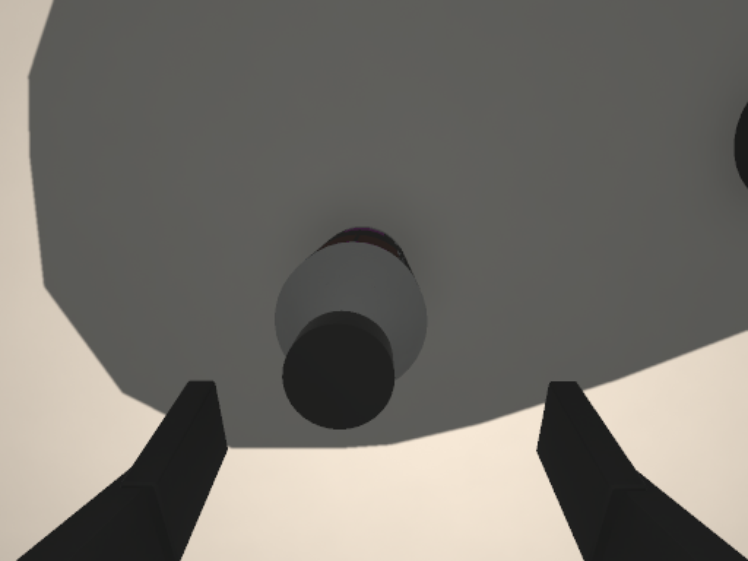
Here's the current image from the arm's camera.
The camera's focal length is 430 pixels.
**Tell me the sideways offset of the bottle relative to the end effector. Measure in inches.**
0.3 inches to the left

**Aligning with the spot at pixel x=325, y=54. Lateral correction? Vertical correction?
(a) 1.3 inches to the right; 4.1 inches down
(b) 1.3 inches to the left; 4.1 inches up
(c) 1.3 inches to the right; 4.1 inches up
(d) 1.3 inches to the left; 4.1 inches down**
b

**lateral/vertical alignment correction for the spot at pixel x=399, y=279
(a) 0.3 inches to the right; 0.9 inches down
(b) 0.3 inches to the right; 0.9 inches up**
b

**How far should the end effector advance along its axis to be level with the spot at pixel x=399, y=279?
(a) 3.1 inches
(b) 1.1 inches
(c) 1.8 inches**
c

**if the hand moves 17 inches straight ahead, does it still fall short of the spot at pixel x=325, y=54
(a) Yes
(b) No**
b

